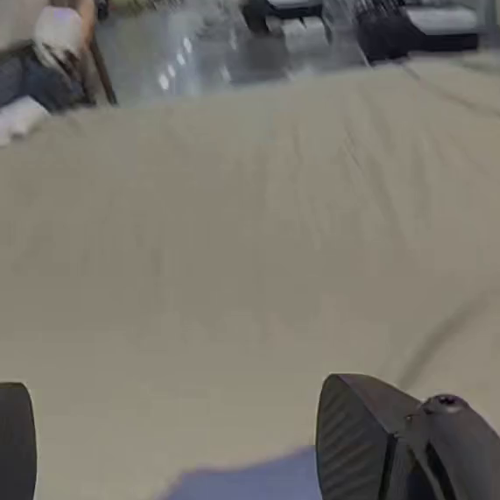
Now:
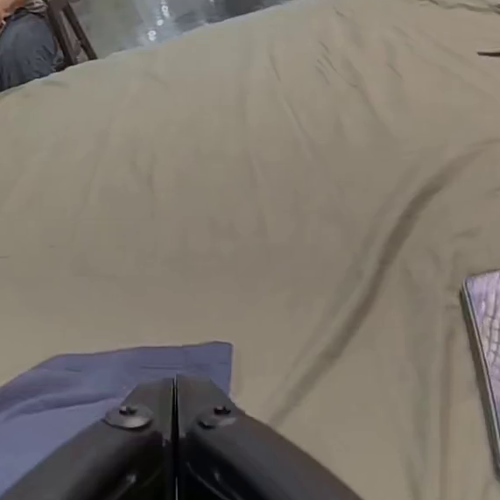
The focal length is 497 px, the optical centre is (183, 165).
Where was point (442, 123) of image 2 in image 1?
[465, 250]
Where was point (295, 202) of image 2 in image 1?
[306, 318]
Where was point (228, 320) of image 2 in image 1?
[224, 442]
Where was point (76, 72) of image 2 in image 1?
[96, 115]
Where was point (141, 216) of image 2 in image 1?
[144, 303]
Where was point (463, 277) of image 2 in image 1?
hidden
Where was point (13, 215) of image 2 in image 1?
[10, 271]
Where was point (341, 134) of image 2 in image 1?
[361, 245]
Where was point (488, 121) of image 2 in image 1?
out of view
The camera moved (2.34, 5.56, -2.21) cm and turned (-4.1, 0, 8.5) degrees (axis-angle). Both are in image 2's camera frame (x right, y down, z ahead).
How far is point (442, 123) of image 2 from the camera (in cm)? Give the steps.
Match in image 1: (465, 250)
Lens distortion: too large to triangulate
Depth: about 48.7 cm
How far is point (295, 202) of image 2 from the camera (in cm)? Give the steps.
Match in image 1: (306, 318)
Lens distortion: too large to triangulate
Depth: about 46.2 cm
